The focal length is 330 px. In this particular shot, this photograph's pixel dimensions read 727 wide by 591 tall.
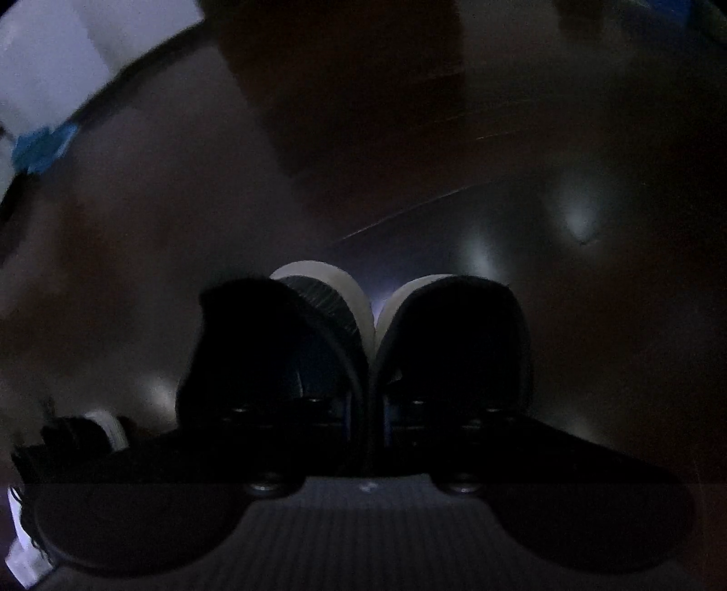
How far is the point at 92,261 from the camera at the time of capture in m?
0.365

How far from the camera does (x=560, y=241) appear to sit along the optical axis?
0.263 metres

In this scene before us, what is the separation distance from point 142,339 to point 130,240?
0.157m

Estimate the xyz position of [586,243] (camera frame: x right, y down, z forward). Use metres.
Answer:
(0.200, -0.058, 0.257)

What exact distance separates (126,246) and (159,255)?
0.077 m

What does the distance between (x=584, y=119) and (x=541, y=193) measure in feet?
0.593

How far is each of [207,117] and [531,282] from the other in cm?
52.2

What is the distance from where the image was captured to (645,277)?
235 mm

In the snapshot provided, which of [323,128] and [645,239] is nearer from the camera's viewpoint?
[645,239]

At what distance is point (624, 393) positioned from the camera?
0.200m

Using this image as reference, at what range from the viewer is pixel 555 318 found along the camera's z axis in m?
0.237

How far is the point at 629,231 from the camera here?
0.835 feet

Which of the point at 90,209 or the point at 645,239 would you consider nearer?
the point at 645,239

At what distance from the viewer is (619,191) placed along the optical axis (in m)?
0.275

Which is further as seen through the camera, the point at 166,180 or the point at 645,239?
the point at 166,180

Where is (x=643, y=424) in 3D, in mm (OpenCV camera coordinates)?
(215, 90, 186)

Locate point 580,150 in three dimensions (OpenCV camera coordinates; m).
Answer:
(0.246, -0.180, 0.303)

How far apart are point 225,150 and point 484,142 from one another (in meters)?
0.324

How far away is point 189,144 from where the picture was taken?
0.422 m

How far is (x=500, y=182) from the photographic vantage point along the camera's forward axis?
298mm

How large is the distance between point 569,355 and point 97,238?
0.588m
